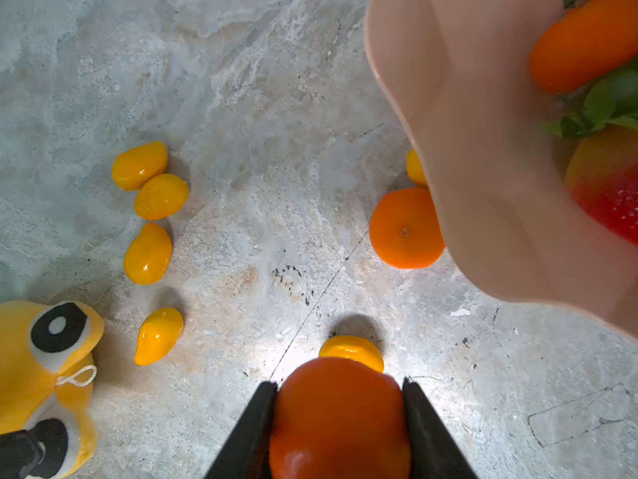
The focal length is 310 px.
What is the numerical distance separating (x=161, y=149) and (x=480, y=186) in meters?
0.197

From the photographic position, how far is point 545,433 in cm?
17.7

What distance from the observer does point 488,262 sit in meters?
0.120

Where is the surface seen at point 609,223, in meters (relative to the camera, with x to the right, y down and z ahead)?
(0.129, -0.007, 0.129)

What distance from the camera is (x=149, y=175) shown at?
21.1cm

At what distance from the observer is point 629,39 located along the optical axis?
11.4 centimetres

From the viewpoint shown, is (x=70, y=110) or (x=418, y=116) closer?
(x=418, y=116)

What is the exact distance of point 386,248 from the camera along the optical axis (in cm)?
16.3

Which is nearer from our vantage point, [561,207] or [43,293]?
[561,207]

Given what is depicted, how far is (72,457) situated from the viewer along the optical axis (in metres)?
0.197

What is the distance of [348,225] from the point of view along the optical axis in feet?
0.639

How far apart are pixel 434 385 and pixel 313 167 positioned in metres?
0.147

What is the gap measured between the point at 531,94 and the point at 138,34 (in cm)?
25.6

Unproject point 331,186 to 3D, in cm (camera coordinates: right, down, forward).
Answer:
(0.9, -3.2, 19.5)

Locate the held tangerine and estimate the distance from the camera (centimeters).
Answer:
(338, 438), 7.7 centimeters

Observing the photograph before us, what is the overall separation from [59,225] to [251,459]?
0.866 feet

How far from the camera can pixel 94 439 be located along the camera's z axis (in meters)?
0.211

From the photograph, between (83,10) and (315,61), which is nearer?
(315,61)
